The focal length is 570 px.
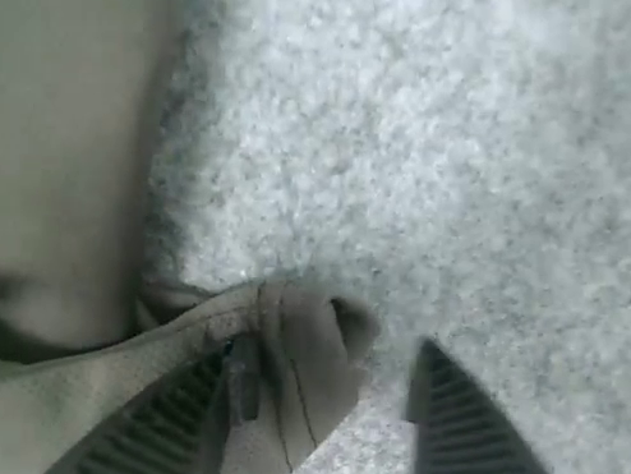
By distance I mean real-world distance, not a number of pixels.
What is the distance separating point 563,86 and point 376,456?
0.09 meters

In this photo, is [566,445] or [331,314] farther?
[566,445]

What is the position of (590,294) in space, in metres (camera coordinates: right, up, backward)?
(0.062, -0.013, -0.131)

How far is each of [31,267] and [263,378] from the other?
5.4 centimetres

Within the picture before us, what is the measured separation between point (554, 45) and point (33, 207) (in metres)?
0.11

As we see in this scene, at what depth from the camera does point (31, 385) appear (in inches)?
4.75

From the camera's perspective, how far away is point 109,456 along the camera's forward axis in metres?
0.09

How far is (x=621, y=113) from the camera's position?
12.1cm

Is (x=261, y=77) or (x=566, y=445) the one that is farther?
(x=566, y=445)

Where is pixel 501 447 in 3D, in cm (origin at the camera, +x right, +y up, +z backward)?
(2.9, -3.4, -9.2)

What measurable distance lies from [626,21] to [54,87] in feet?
0.37

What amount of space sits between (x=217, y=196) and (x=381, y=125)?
1.49 inches

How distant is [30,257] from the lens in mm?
118

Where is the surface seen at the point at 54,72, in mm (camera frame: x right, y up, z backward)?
(-49, 31, -109)

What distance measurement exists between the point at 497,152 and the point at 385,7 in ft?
0.12

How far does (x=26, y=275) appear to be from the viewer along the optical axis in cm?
11.9

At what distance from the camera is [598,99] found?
0.12 m

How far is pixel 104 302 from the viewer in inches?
4.81

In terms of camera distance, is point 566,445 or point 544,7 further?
point 566,445

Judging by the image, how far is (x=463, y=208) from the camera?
0.13 meters

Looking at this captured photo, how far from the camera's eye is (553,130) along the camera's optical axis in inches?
4.81
